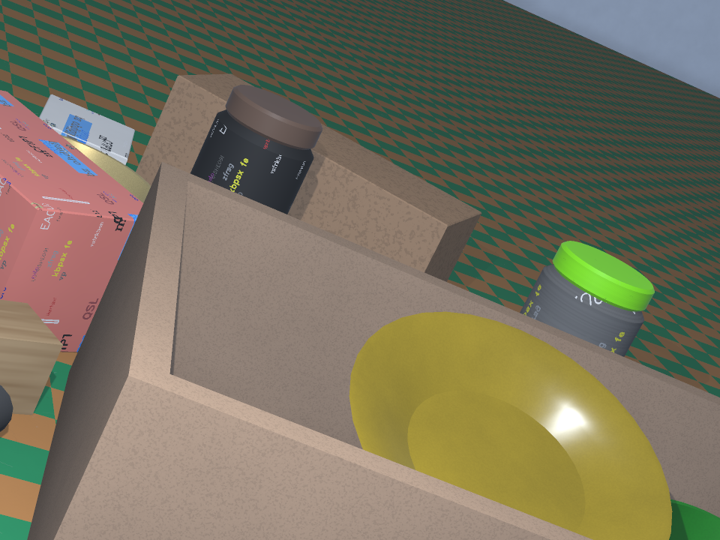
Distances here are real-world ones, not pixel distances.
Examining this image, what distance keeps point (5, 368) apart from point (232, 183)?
22.8 cm

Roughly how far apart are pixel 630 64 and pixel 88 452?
3667 millimetres

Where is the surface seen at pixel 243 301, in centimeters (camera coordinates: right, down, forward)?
(-5.7, 1.6, 74.9)

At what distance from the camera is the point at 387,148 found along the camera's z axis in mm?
1626

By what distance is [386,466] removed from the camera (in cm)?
52.0

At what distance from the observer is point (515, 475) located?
0.63 metres

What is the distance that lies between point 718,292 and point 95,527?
4.307 feet

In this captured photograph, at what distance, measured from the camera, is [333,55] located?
202.5cm

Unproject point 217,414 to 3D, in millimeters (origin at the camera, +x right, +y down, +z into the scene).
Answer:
(-47, 47, 500)

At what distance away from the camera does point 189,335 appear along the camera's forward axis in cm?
75.3

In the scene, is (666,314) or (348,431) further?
(666,314)

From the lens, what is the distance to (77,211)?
2.440 feet

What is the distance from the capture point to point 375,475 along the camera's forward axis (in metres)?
0.51

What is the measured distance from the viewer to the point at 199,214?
28.85 inches

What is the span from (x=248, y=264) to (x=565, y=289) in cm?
22.0

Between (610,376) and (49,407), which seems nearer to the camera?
(49,407)

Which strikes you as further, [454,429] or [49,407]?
[49,407]
